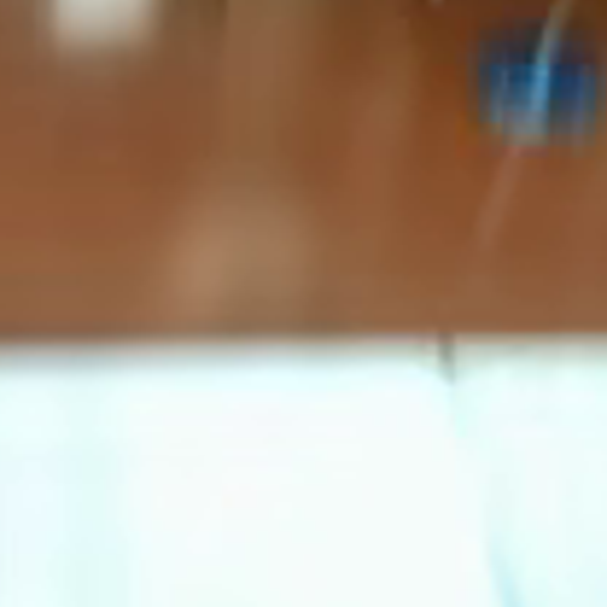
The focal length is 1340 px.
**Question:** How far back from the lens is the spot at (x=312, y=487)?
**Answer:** 32.3 in.

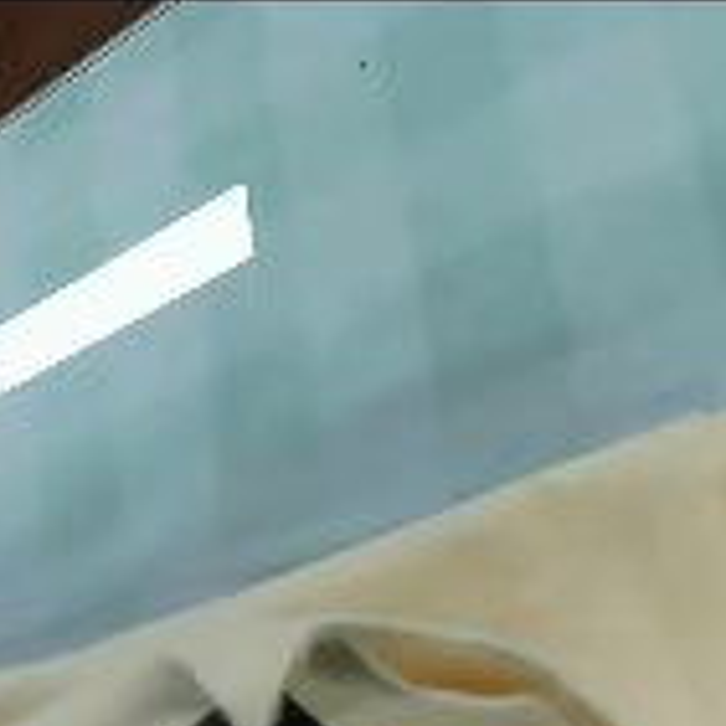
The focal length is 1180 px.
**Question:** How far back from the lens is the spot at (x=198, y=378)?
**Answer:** 15.1 in.

